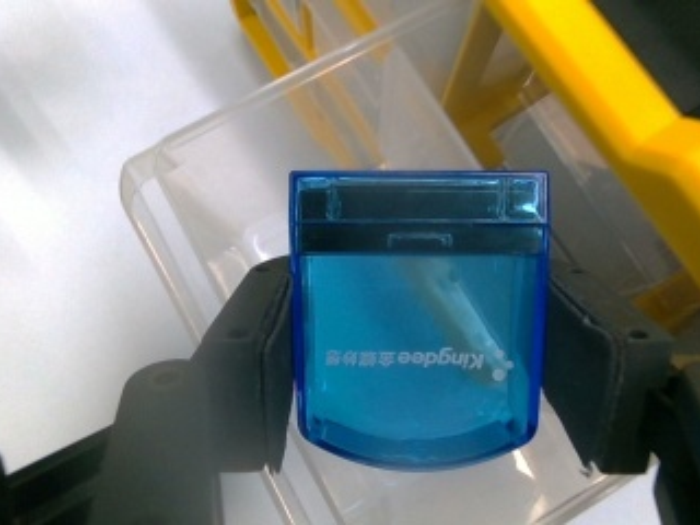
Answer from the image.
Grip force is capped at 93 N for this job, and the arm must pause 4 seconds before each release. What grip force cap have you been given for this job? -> 93 N
Where along the depth axis is the blue case at (416, 318), counting from the camera in inches? A rough figure will do. Write numbers in words. -> Three inches.
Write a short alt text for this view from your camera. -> A robot gripper holding a translucent blue case above a clear bin beside yellow framing.
Work out how far pixel (532, 250) is from the camera's viewpoint. Measure in inches. A rough figure will do. Write numbers in words. -> Three inches.
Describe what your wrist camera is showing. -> Dark gripper fingers hold a translucent blue plastic case with upside-down white lettering above a clear plastic container, with yellow frame parts at the upper right and a pale surface at the left.
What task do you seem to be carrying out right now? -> I seem to be picking up or placing a translucent item over a clear plastic bin.
